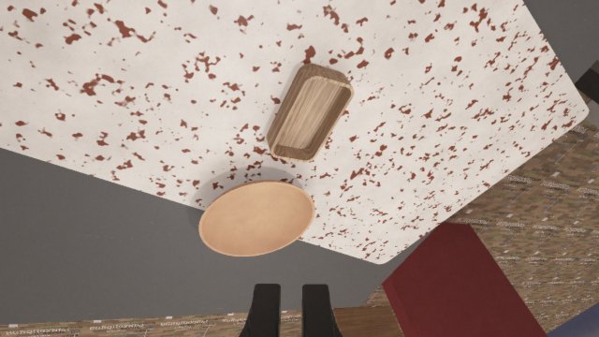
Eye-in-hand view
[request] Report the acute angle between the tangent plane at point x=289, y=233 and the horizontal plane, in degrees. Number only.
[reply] 51
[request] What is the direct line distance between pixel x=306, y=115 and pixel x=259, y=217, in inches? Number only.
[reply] 6
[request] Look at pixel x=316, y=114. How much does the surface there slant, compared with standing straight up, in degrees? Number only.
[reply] 90
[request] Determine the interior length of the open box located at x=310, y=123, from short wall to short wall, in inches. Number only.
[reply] 3
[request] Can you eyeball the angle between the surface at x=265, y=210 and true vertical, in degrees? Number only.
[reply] 90
